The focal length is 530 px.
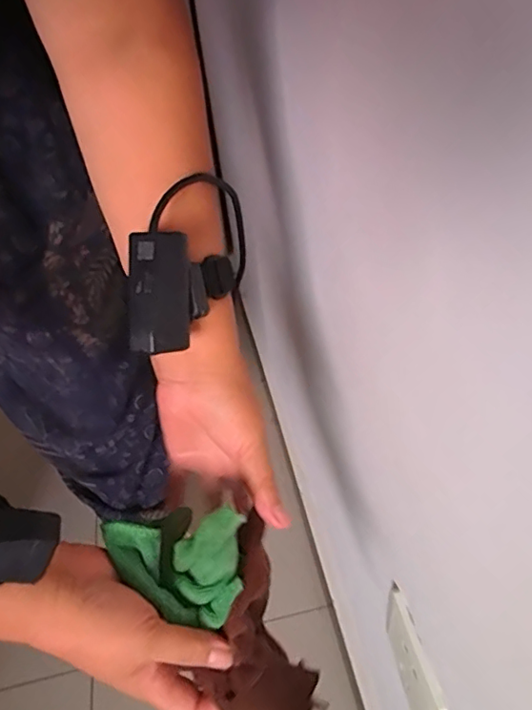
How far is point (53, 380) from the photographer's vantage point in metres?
0.58

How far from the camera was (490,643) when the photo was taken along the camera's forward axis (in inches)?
21.99

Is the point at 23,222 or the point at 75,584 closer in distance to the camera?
the point at 75,584

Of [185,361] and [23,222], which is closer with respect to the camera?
[185,361]

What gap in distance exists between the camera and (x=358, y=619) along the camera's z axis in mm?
653

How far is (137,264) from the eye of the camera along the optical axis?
0.30m

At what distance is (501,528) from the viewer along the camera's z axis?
0.54 m

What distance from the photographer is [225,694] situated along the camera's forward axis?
0.991ft

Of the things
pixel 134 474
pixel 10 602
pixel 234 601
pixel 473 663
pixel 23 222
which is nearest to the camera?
pixel 10 602

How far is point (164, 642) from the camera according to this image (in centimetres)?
30.2

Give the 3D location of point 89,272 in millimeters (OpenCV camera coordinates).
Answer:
(-175, -82, 527)

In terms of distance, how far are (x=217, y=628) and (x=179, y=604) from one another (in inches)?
1.07

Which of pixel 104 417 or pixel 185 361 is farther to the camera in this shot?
pixel 104 417

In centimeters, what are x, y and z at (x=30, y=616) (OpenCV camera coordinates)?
(-12.6, 13.9, 28.5)

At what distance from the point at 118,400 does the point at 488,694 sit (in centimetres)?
50.2

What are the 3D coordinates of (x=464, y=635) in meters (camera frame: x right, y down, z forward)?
(0.210, 0.295, 0.563)

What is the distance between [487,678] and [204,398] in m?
0.45

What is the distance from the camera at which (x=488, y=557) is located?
555 mm

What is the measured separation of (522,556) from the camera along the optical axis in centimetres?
54.7

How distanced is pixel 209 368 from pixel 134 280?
0.264ft

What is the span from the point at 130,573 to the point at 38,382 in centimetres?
31.9

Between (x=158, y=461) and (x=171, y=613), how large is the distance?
1.375 feet

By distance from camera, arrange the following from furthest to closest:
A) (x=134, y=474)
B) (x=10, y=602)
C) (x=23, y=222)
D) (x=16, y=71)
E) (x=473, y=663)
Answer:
(x=134, y=474) > (x=473, y=663) > (x=23, y=222) > (x=16, y=71) > (x=10, y=602)
